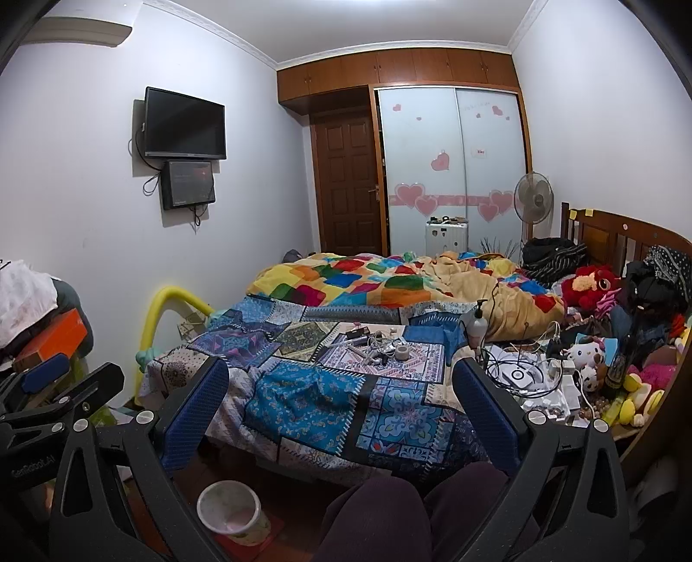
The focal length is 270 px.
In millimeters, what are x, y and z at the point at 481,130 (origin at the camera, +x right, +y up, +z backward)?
(1366, 1480, -1949)

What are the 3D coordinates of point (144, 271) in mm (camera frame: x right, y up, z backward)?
(-1029, 79, -1149)

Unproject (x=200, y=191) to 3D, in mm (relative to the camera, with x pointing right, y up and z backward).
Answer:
(-850, 585, -1425)

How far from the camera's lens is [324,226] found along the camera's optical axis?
3.367 meters

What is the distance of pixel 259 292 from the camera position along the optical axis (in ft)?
3.886

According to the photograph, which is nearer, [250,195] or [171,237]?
[171,237]

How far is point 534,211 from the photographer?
161.6cm

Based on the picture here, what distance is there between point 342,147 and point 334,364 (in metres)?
2.967

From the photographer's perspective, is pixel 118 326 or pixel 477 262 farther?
pixel 477 262

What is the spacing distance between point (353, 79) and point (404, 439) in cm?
286.2

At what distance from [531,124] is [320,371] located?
2.738m

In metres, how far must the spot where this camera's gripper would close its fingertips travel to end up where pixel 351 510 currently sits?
0.338

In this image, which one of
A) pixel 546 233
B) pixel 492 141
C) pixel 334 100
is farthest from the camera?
pixel 334 100

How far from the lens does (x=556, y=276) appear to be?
1.108 metres

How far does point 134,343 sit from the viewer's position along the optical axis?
106.6 cm

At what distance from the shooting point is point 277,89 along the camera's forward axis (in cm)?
228.4

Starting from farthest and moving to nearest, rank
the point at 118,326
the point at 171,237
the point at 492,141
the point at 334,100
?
the point at 334,100 → the point at 492,141 → the point at 171,237 → the point at 118,326

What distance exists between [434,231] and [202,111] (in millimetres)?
1974

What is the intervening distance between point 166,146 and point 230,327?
1094 mm

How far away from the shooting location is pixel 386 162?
2.321 meters

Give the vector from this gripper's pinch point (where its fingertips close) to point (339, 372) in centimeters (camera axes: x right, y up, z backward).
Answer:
(0.3, -17.6, -50.4)

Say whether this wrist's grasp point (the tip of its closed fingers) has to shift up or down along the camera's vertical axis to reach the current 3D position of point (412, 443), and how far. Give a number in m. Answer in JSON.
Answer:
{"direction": "down", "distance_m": 0.294}

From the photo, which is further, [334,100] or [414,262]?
[334,100]

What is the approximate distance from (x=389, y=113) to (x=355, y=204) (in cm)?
124.2

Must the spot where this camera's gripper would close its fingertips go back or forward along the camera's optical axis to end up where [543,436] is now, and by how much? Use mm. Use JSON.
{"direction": "back", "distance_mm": 73}

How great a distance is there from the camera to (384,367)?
0.636 metres

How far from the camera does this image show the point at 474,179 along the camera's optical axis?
7.023ft
